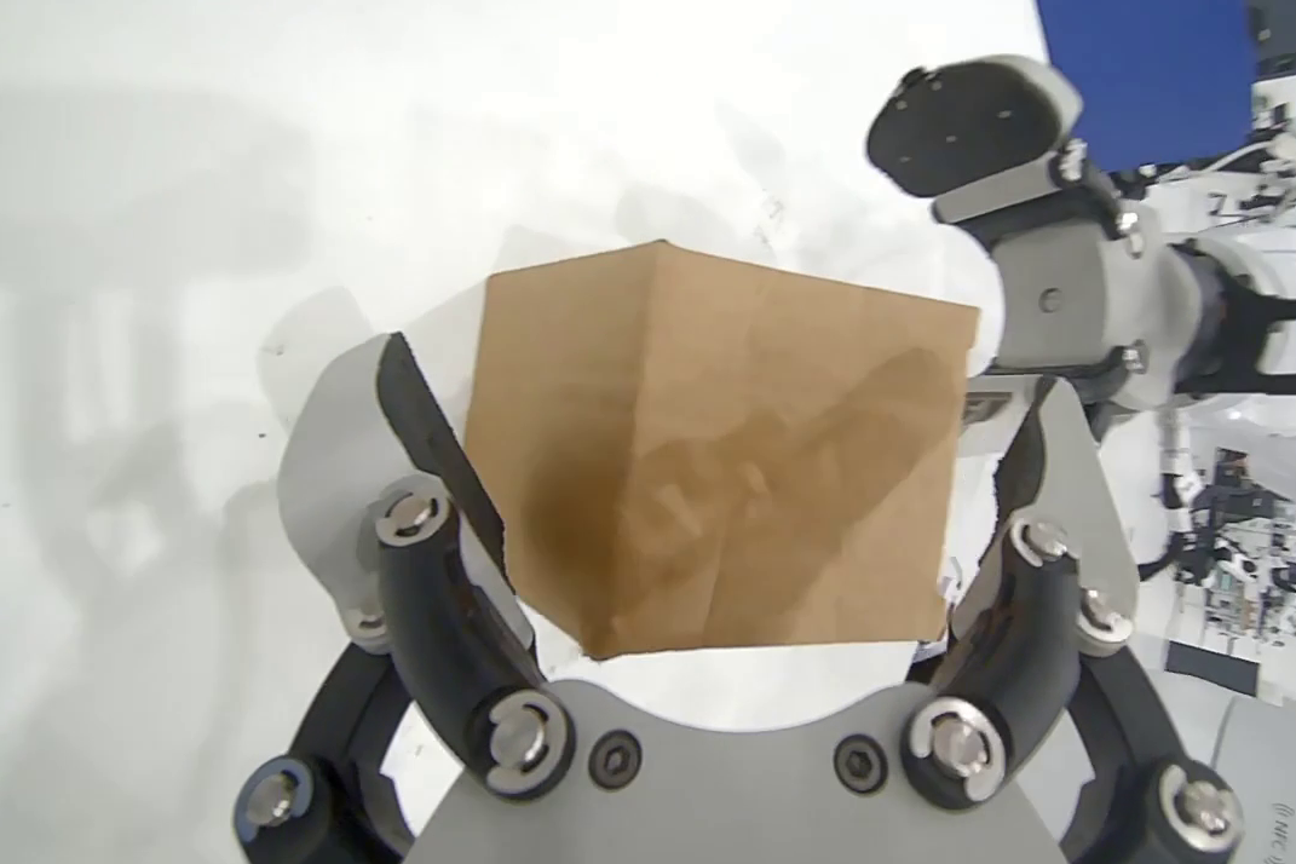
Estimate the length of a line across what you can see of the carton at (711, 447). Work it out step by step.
Physical size ≈ 7.8 cm
Edges: (690, 649), (732, 260)
Size in the image = √((732 - 690)² + (649 - 260)²) = 391 px
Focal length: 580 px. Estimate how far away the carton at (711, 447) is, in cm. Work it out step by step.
Depth = focal length · physical size / size in the image = 580 · 7.8 / 391 = 11.6 cm
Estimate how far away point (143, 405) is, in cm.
11.7
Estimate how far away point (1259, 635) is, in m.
5.175
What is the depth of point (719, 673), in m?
0.243
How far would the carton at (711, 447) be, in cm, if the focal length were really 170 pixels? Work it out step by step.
Depth = focal length · physical size / size in the image = 170 · 7.8 / 391 = 3.4 cm
